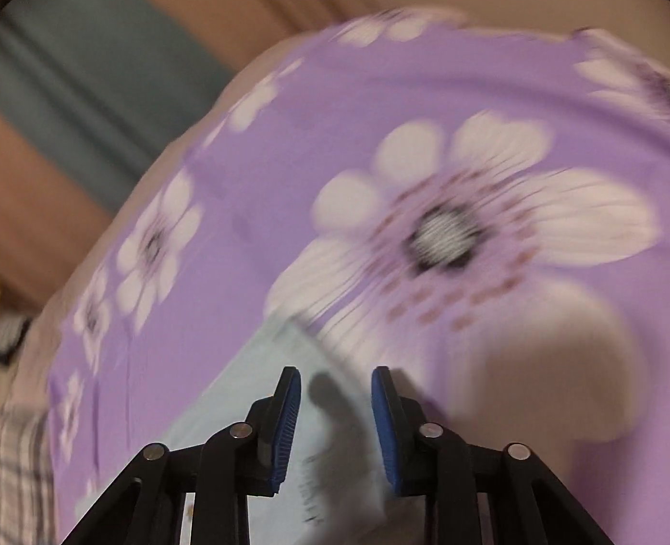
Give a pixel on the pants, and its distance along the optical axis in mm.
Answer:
[231,395], 181 mm

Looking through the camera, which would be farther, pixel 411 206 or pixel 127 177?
pixel 127 177

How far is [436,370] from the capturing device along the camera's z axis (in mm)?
120

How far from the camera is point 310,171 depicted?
11.43 inches

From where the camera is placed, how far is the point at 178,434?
19.1cm

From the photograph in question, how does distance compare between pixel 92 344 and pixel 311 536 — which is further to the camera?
pixel 92 344

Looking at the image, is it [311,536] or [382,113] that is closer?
[311,536]

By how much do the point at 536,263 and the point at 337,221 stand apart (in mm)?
142

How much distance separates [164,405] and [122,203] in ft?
4.161

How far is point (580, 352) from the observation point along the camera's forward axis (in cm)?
8.5

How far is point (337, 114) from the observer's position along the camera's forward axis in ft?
1.066

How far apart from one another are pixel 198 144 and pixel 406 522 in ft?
1.933

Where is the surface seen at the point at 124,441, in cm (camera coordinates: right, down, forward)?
(-26.2, 19.9, 24.9)

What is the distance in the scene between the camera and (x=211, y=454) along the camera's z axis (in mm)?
62

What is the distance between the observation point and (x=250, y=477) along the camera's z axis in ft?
0.200

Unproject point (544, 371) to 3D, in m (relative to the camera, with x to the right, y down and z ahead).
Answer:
(0.084, 0.038, 0.092)

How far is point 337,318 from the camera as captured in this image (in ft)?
0.551

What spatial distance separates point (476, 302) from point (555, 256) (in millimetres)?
47
